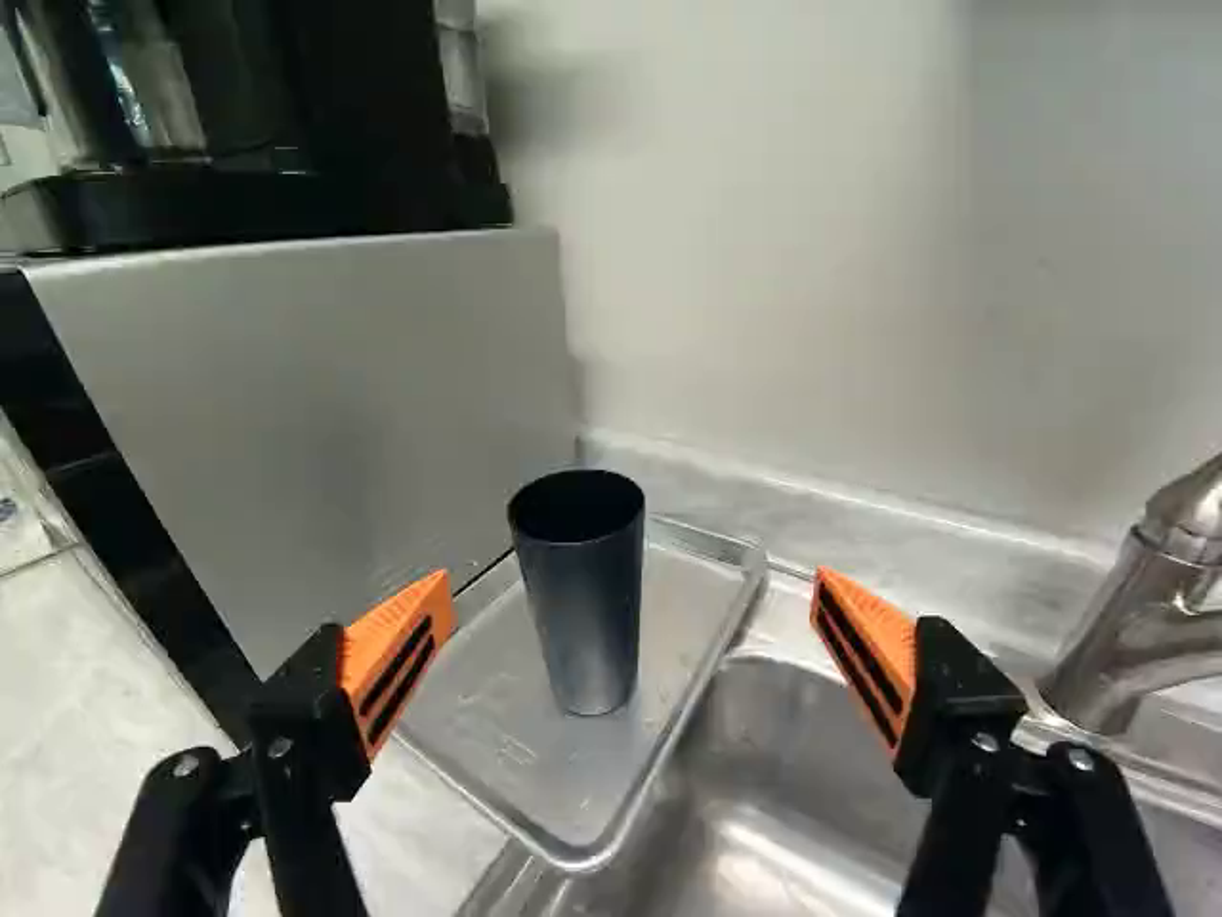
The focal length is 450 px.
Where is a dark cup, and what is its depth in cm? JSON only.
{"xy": [583, 591], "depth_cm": 27.4}
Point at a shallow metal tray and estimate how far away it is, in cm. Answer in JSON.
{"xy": [480, 734], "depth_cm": 33.7}
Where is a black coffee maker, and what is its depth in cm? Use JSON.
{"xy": [268, 117], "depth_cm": 24.6}
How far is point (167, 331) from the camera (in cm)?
20.7
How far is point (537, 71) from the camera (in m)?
0.428
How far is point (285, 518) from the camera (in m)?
0.273
